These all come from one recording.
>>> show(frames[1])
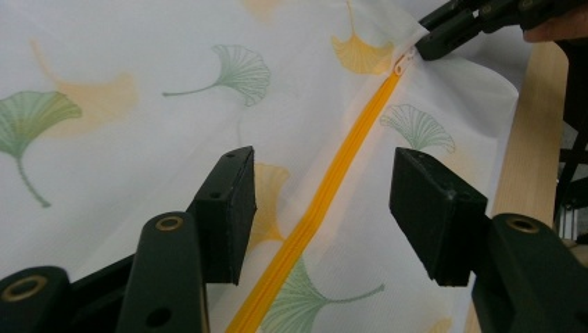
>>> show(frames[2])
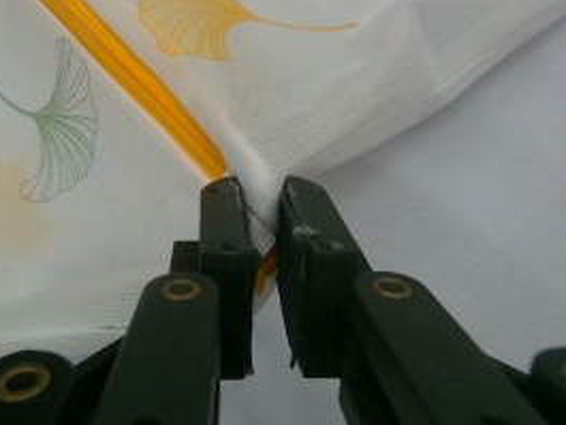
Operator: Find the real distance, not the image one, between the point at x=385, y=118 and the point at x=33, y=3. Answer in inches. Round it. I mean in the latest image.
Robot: Close to 6 inches.
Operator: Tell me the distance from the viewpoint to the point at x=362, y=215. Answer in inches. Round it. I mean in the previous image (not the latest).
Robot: It's about 7 inches away.
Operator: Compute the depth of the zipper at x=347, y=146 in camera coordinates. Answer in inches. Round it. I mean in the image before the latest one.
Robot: The camera is 7 inches from the zipper at x=347, y=146.
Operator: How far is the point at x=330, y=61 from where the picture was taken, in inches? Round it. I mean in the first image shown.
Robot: 8 inches.
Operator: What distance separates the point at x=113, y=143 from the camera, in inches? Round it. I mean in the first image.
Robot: Approximately 6 inches.
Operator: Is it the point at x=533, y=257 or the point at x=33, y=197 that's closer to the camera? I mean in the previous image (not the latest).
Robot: The nearer one is the point at x=533, y=257.
